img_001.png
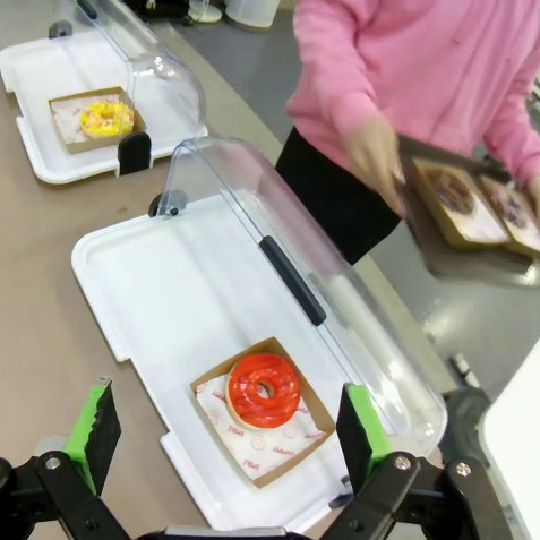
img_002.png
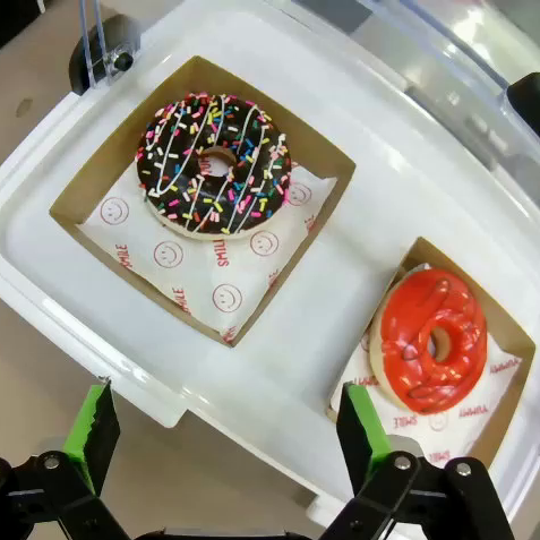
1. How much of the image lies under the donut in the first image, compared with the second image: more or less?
Less
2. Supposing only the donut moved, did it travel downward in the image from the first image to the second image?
No
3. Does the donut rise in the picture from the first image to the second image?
Yes
